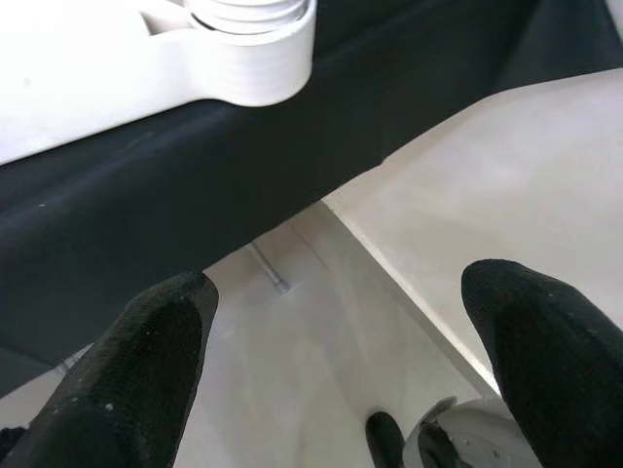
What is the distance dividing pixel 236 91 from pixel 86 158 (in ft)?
0.232

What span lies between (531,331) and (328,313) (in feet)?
2.601

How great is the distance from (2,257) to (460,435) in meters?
0.396

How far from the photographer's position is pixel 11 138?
0.153m

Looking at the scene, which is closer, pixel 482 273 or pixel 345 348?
pixel 482 273

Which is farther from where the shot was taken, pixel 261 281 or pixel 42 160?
pixel 261 281

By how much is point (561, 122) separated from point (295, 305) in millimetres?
613

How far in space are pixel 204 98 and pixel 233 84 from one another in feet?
0.055

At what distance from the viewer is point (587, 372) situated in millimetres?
62

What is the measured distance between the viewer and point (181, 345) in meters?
0.078

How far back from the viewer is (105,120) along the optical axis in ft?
0.548

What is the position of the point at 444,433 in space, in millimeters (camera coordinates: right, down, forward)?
(136, 207, 409)

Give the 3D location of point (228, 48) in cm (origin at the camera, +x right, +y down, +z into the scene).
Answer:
(-3.6, -7.9, 16.8)

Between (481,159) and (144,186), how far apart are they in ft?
1.363

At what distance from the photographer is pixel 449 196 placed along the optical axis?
56.8 centimetres

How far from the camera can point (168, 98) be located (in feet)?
0.571

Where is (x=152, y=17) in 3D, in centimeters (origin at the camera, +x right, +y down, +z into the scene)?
(-6.3, -8.5, 15.4)

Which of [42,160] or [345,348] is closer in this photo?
[42,160]

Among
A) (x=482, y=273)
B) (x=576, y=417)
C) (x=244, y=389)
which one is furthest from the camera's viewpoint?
(x=244, y=389)

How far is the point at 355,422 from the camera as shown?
2.533 ft

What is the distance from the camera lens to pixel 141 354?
2.61 inches

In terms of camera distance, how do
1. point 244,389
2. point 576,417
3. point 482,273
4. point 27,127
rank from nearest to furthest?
point 576,417 → point 482,273 → point 27,127 → point 244,389

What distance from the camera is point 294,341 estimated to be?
82.7cm
